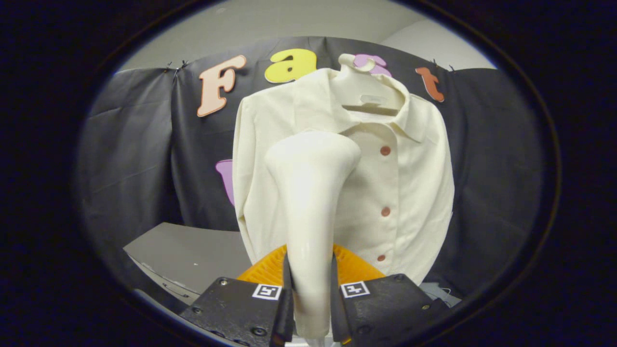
quick q: the point at x=204, y=254 farther from cam than the point at x=227, y=185? (yes/no)
Answer: no
Find the distance between the point at x=381, y=124 and the point at x=184, y=141. Report lengths in cm. Just the number.
Answer: 77.7
What's nearer the camera in this picture, the point at x=381, y=124 or the point at x=250, y=74?
Answer: point at x=381, y=124
